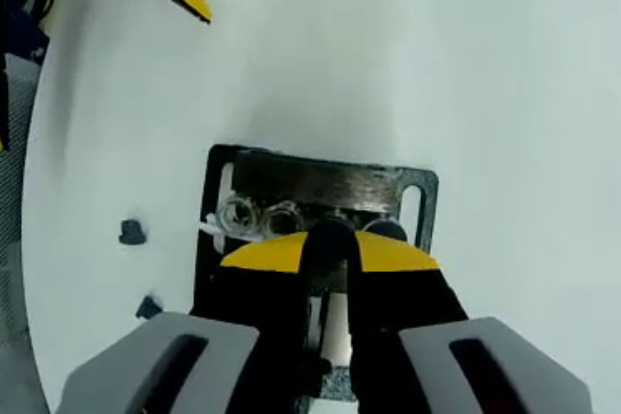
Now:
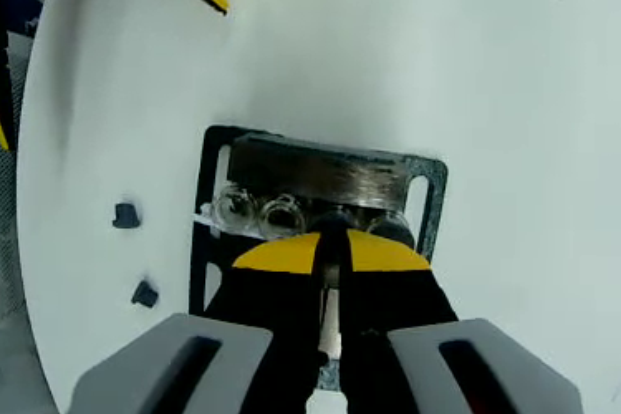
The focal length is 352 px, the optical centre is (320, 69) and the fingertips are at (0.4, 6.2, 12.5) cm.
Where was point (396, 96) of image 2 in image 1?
[387, 110]
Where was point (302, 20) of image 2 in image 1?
[293, 42]
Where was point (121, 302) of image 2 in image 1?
[126, 315]
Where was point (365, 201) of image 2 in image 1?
[360, 205]
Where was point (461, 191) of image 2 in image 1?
[453, 198]
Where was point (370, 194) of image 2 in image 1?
[364, 198]
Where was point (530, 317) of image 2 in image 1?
[533, 318]
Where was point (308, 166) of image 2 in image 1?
[307, 174]
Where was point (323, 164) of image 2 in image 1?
[321, 172]
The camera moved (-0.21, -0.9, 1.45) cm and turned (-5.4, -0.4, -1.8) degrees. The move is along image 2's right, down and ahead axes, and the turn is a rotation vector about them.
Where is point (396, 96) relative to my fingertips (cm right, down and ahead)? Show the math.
Same point in image 1: (387, 110)
Lens distortion: small
With the camera's turn undone = (387, 110) rotated by (5.4, 0.4, 1.8) degrees = (388, 79)
Parallax in y = 79 - 96 = -17 px
Pixels from centre = 79 - 69 = 10 px
Depth = (focal length × move down - pixels from centre × move ahead) / parallax = (352 × (-0.9) - 10 × 1.45) / (-17) = (-316.8 - 14.5) / (-17) = -331.3 / (-17) = 19.5 cm
Right of the camera = (x - centre x) × depth / focal length = (396 - 320) × 19.5 / 352 = 4.2 cm
Down from the camera = (y - centre y) × depth / focal length = (96 - 69) × 19.5 / 352 = 1.5 cm
From the fingertips = (right, down, depth) - fingertips = (4.2, 1.5, 19.5) - (0.4, 6.2, 12.5) = (3.8, -4.7, 7.0) cm
Between the fingers? no
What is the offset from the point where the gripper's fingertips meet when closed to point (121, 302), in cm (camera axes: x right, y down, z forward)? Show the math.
Same point in image 1: (126, 315)
Lens distortion: too large to triangulate
Estimated depth ≈ 18.2 cm
Right of the camera ≈ -14.4 cm
Down from the camera ≈ 16.8 cm
From the fingertips = (right, down, depth) - fingertips = (-14.4, 16.8, 18.2) - (0.4, 6.2, 12.5) = (-14.8, 10.6, 5.7) cm
Between the fingers? no
